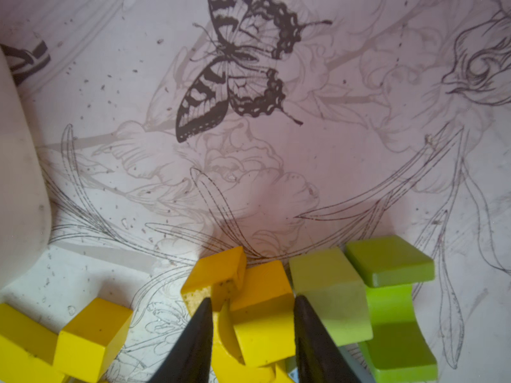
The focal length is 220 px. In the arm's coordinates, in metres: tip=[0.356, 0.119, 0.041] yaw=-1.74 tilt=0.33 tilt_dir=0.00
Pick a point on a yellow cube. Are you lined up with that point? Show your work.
Yellow cube: at (263, 318)
Spot straight below the gripper: (254, 310)
Error right in the image: about 0.004 m
Error up in the image: about -0.001 m
Image right, in the arm's axes = (cos(yaw), sin(yaw)) = (cos(-1.74), sin(-1.74)) = (-0.168, -0.986)
Image up, in the arm's axes = (-sin(yaw), cos(yaw)) = (0.986, -0.168)
Move = error right * image right + error up * image up = 0.004 * (-0.168, -0.986) + (-0.001) * (0.986, -0.168) = (-0.002, -0.004) m
Goal = tip + move = (0.356, 0.119) + (-0.002, -0.004) = (0.354, 0.115) m
Distance to move = sqrt((-0.002)^2 + (-0.004)^2) = 0.004 m
Lined up (within 0.02 m)? 0.004 < 0.02, so yes
